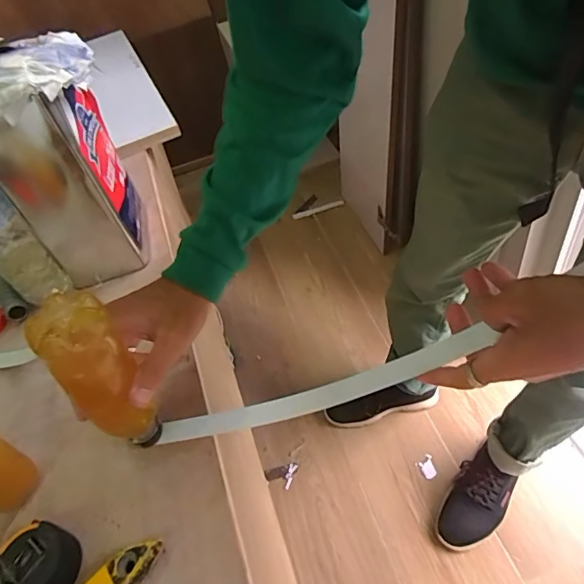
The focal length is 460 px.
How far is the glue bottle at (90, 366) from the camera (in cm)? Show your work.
Endpoints: (47, 297), (156, 441)
Actual size ≈ 14.1 cm
Apparent size = √((156 - 47)² + (441 - 297)²) = 181 px
Distance = focal length × actual size / apparent size = 460 × 14.1 / 181 = 35.8 cm
